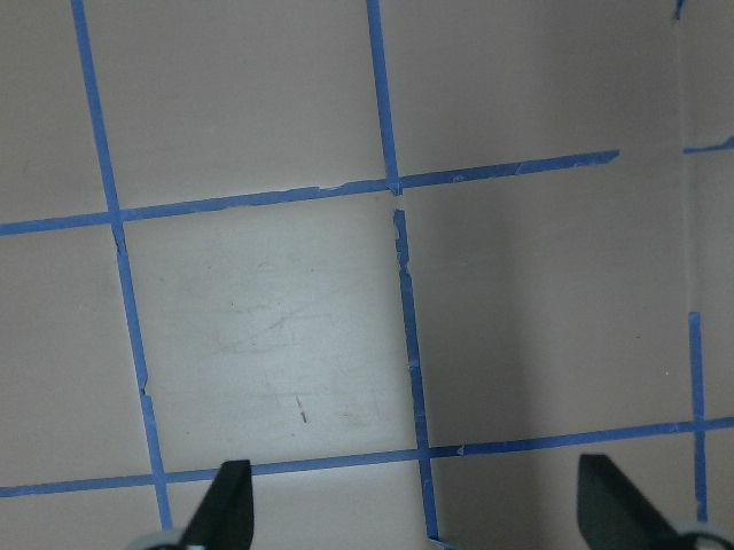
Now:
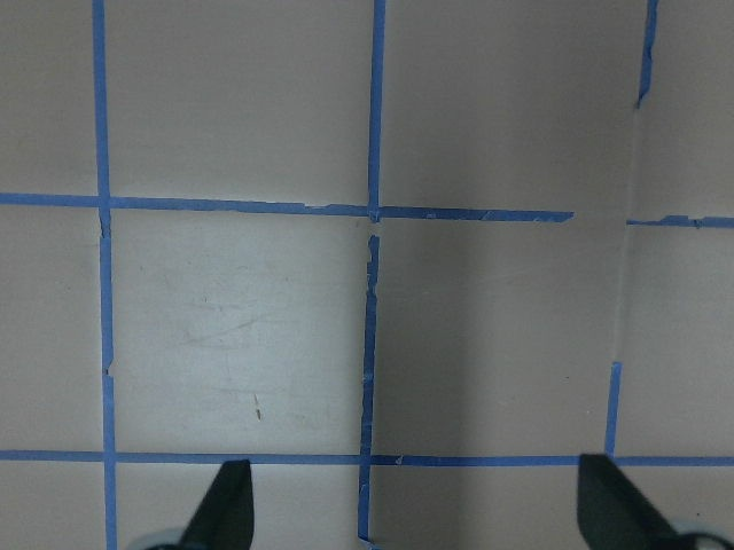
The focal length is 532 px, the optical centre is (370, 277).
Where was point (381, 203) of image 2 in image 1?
[400, 173]
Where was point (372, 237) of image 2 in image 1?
[396, 212]
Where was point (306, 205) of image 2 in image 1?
[321, 188]
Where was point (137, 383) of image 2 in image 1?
[175, 399]
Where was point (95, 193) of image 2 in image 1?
[105, 208]
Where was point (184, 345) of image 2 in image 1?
[216, 354]
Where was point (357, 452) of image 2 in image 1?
[413, 446]
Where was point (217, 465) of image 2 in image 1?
[268, 476]
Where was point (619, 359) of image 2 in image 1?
[697, 308]
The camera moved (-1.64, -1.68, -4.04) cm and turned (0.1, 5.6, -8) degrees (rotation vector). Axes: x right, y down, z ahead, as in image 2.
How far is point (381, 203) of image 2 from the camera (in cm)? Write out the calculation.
Match in image 1: (400, 173)
Lens distortion: small
With the camera's turn undone = (400, 173) rotated by (-0.1, -5.6, 8) degrees = (362, 176)
Disparity in y = 176 - 203 = -27 px
Pixels from centre = 176 - 277 = -101 px
Depth = (focal length * move down - pixels from centre * move ahead) / disparity = (532 * (-1.68) - (-101) * (-4.04)) / (-27) = (-893.76 - 408.04) / (-27) = -1301.8 / (-27) = 48.2 cm
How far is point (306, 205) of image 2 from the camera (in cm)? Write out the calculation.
Match in image 1: (321, 188)
Lens distortion: small
With the camera's turn undone = (321, 188) rotated by (-0.1, -5.6, 8) degrees = (281, 178)
Disparity in y = 178 - 205 = -27 px
Pixels from centre = 178 - 277 = -99 px
Depth = (focal length * move down - pixels from centre * move ahead) / disparity = (532 * (-1.68) - (-99) * (-4.04)) / (-27) = (-893.76 - 399.96) / (-27) = -1293.72 / (-27) = 47.9 cm
